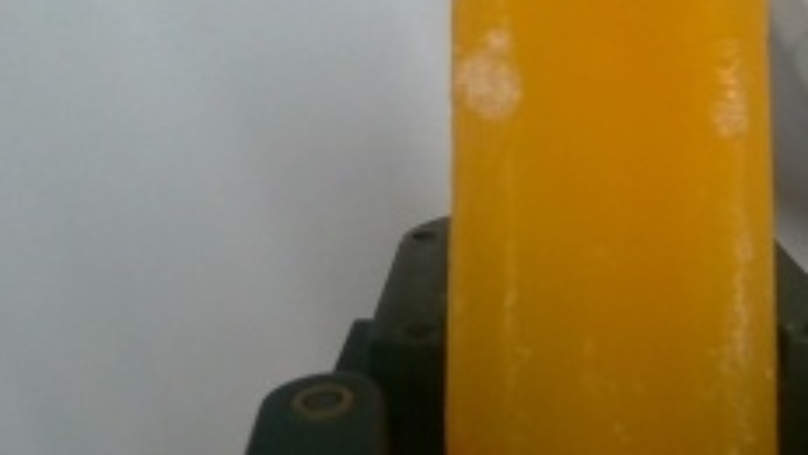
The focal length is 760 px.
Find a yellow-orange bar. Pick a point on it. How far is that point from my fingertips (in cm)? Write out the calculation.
Where the fingertips would meet: at (576, 278), depth ≈ 11.2 cm
Yellow-orange bar: at (613, 274), depth ≈ 6.9 cm
Forward = object depth - fingertip depth = 6.9 - 11.2 = -4.3 cm
Right of the fingertips ≈ 0.0 cm
Down from the fingertips ≈ -0.3 cm
Straight-line distance = √(forward² + right² + down²) = √((-4.3)² + 0.0² + (-0.3)²) = 4.3 cm
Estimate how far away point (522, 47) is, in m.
0.07
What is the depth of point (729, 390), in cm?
6.9
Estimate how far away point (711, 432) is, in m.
0.07
